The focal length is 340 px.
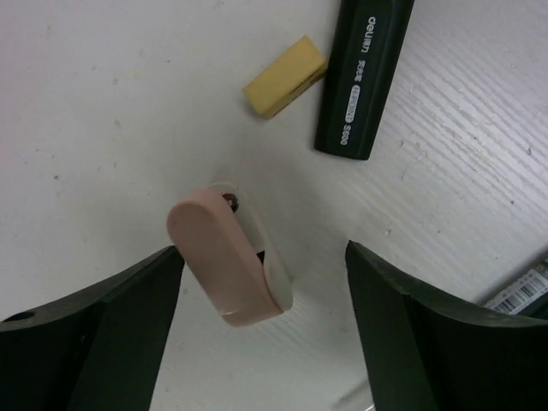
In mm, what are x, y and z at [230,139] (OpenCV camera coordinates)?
(-21, -31, 156)

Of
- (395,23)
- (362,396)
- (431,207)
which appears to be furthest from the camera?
(362,396)

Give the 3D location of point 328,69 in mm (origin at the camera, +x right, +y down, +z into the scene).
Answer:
(21, -55, 134)

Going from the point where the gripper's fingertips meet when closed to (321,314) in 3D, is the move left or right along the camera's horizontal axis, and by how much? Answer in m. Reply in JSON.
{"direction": "right", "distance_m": 0.027}

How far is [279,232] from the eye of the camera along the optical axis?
16.0 cm

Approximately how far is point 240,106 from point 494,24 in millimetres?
105

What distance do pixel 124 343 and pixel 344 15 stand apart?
134 mm

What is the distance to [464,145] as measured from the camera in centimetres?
13.7

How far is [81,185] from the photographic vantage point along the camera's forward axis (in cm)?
17.7

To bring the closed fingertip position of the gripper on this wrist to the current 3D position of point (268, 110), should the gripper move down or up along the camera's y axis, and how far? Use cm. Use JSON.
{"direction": "up", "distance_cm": 5.8}

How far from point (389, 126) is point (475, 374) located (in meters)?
0.106

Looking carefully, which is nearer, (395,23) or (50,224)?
(395,23)

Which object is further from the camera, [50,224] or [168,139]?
[50,224]

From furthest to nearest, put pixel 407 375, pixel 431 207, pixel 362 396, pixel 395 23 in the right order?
1. pixel 362 396
2. pixel 431 207
3. pixel 395 23
4. pixel 407 375

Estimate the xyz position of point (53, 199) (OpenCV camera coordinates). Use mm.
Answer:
(-121, -4, 182)

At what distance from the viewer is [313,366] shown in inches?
6.65

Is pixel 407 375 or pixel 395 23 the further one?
pixel 395 23

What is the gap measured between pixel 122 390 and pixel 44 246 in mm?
133

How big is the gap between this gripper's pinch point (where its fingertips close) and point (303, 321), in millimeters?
44

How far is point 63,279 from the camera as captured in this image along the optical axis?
191 mm

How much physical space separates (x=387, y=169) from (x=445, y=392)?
0.095 meters

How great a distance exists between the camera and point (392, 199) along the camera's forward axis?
146mm

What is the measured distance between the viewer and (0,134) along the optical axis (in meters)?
0.181

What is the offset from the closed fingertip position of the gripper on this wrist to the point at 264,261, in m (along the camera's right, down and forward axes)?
(0.000, 0.003, -0.006)

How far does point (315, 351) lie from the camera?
0.167 m

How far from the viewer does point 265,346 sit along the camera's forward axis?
172mm

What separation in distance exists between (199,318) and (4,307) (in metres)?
0.128
